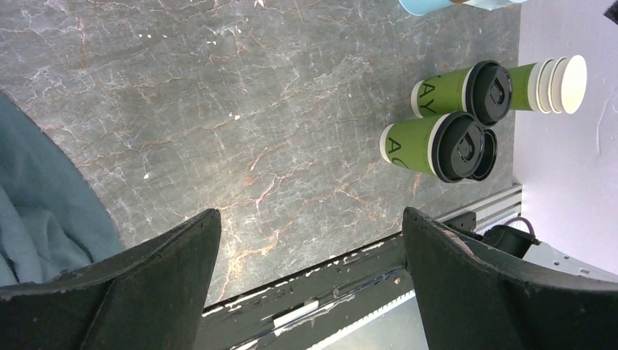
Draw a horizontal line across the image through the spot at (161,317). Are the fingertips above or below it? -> Above
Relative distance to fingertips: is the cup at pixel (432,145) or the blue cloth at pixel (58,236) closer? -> The blue cloth
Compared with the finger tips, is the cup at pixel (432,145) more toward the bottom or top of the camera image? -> Top
